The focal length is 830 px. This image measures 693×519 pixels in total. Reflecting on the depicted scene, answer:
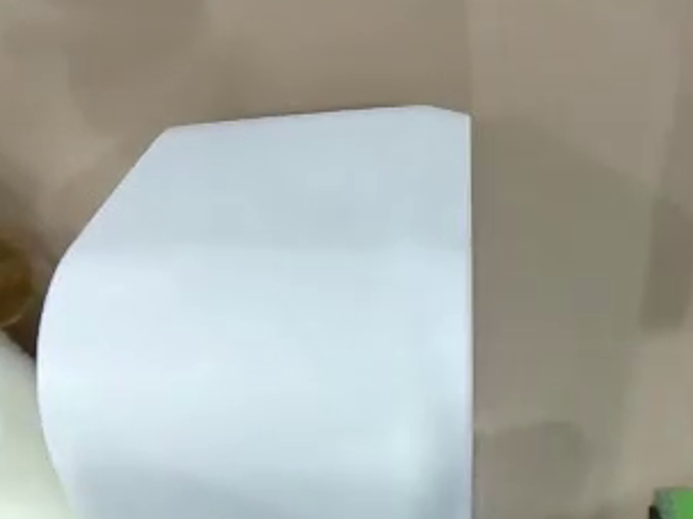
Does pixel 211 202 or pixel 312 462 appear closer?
pixel 312 462

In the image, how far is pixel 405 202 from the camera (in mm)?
95

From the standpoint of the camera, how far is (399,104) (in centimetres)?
13.2

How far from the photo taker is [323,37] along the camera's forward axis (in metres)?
0.13

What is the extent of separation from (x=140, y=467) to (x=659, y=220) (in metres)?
0.10

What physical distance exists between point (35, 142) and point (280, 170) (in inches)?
2.39

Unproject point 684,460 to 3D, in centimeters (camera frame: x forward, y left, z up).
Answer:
(16.6, -7.3, -4.3)

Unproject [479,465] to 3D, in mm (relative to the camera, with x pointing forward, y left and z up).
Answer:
(171, -28, -44)

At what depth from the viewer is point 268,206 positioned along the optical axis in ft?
0.32

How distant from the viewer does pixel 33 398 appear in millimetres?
150

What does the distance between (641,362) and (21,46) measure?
0.422ft

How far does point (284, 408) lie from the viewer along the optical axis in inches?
3.11

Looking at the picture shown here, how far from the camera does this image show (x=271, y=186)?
0.10m

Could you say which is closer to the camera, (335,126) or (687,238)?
(335,126)

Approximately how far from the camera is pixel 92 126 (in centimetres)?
14.0

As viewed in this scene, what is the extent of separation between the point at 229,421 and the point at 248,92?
6.9 cm

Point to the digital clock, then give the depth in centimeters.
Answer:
(280,417), 7.9 centimeters

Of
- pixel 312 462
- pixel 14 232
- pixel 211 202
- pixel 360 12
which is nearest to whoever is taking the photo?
pixel 312 462
